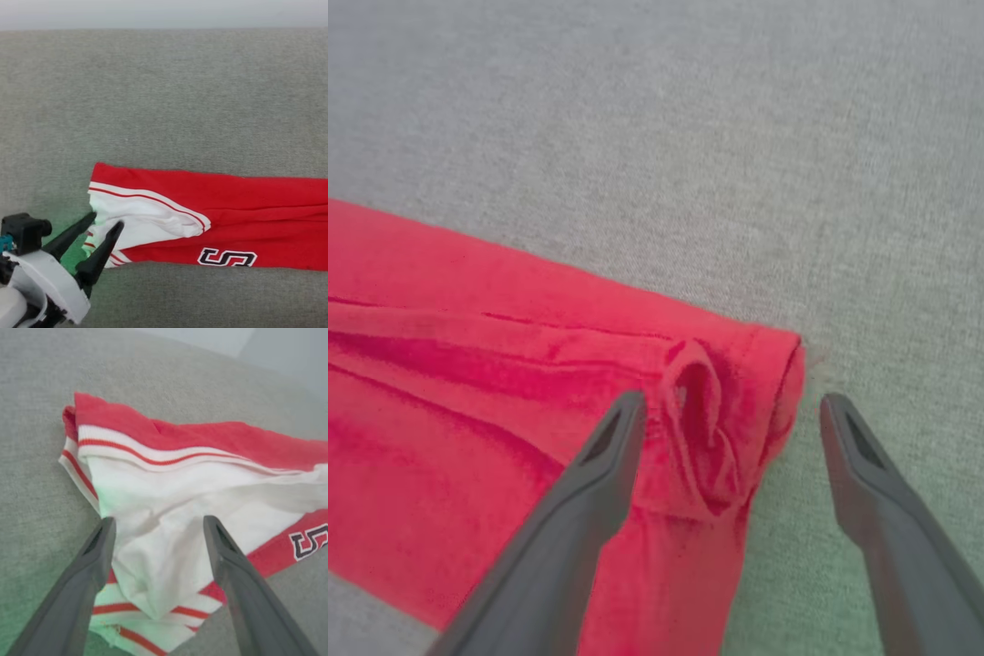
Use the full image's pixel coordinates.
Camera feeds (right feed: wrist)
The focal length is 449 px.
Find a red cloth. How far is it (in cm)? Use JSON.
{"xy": [704, 428], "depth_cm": 13.5}
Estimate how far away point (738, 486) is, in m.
0.131
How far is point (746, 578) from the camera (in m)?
0.129
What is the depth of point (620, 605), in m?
0.125
